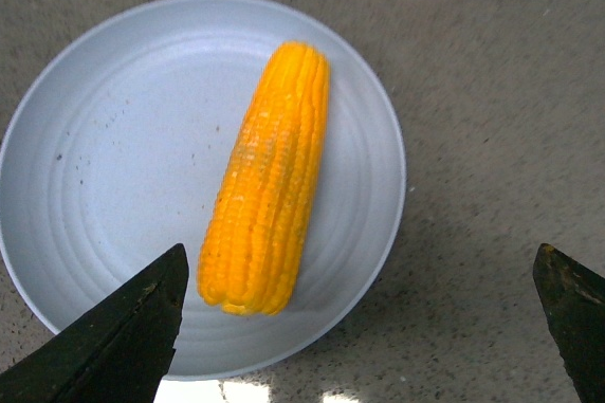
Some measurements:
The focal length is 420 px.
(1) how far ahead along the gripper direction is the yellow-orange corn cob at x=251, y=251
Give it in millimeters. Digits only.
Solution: 71
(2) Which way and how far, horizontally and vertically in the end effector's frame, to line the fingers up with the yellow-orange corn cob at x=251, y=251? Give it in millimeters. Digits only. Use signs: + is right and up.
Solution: [-39, -63]
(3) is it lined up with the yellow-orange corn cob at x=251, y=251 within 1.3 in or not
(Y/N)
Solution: N.
